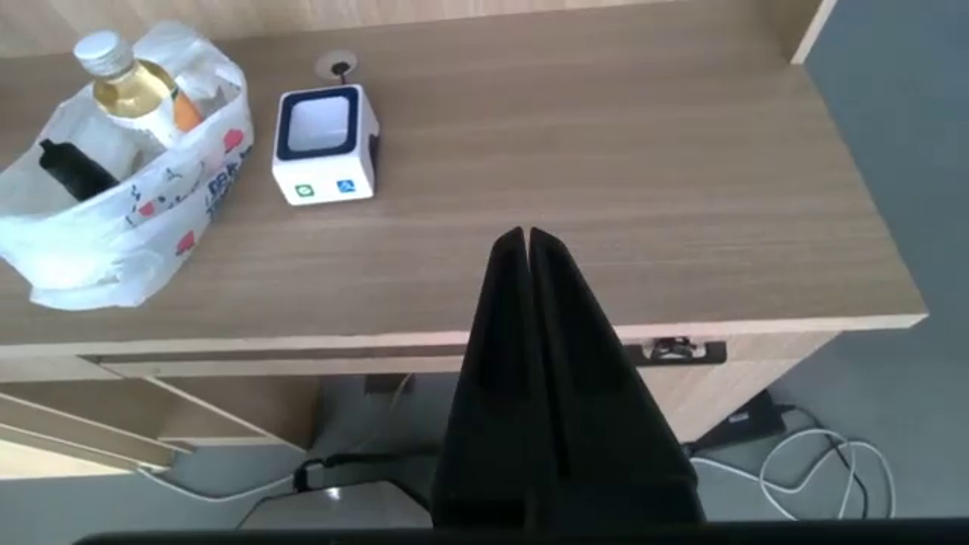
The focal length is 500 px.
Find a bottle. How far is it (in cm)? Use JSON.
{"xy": [140, 97], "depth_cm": 44.9}
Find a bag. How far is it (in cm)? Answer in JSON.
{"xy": [96, 250], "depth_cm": 43.7}
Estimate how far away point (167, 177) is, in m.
0.46
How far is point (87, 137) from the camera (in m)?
0.57
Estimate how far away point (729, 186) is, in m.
0.52
